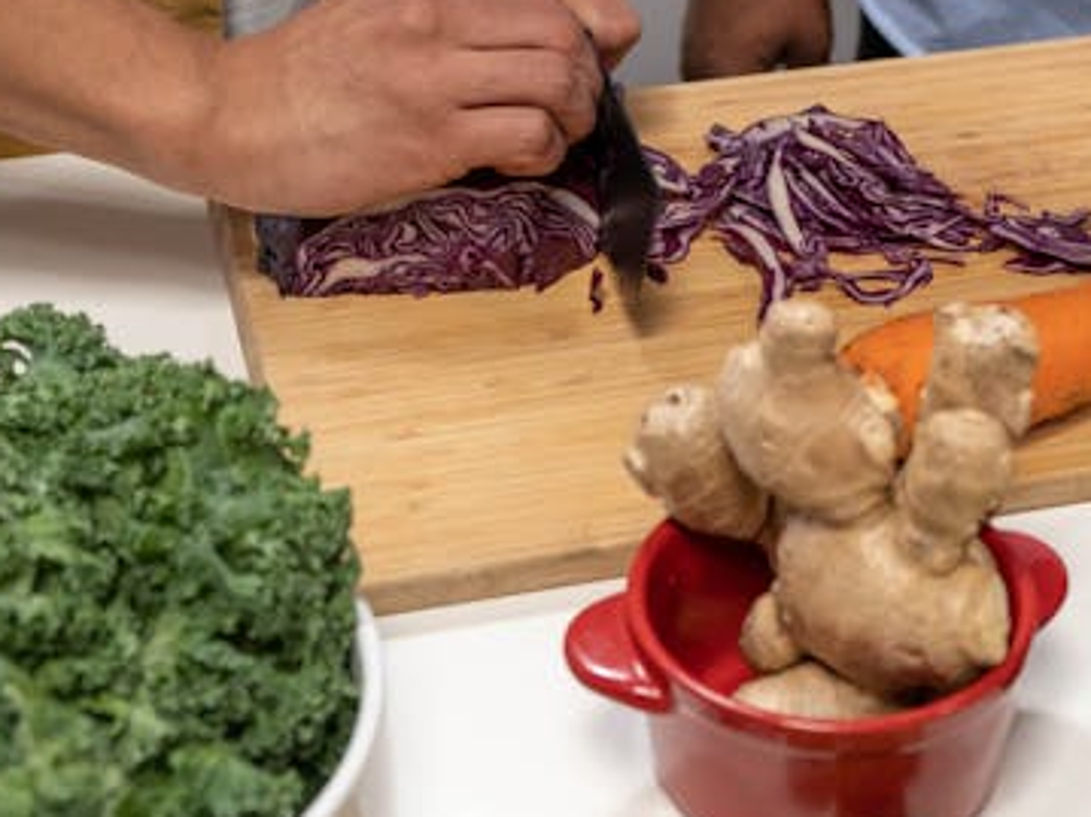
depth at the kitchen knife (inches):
51.5
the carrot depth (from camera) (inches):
48.7
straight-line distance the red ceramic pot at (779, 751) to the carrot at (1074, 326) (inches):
10.0
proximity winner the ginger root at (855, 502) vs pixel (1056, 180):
ginger root at (855, 502)
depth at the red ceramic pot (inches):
40.6
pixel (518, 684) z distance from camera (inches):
44.7
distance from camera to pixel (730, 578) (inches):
42.8
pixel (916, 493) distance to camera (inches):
40.2
